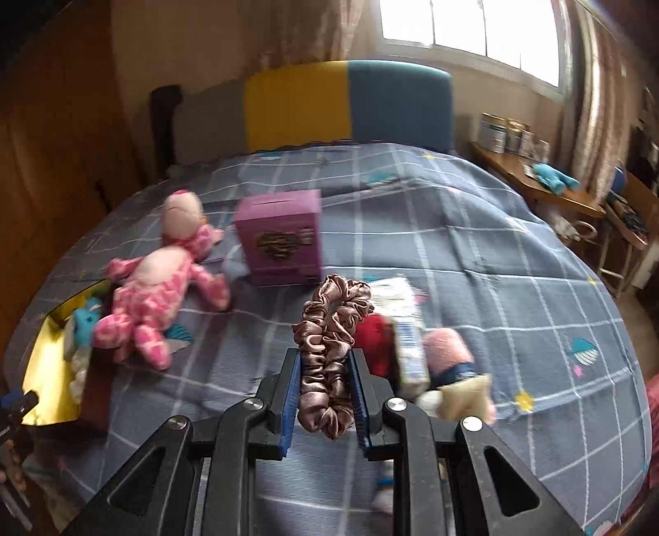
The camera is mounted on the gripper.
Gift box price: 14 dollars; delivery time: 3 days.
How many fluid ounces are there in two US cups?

Two US cups hold 16 US fluid ounces.

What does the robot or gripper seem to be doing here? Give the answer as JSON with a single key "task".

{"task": "picking up or moving a satin scrunchie above a bed with toys and boxes on it"}

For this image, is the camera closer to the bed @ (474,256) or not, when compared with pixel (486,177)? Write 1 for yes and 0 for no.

1

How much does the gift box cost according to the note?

14 dollars

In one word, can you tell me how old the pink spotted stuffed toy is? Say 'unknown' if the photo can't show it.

Unknown

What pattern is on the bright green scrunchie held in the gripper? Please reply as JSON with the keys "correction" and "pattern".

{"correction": "The scrunchie is a shiny brownish pink, not bright green", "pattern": "none, it looks plain"}

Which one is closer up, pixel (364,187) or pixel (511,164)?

pixel (364,187)

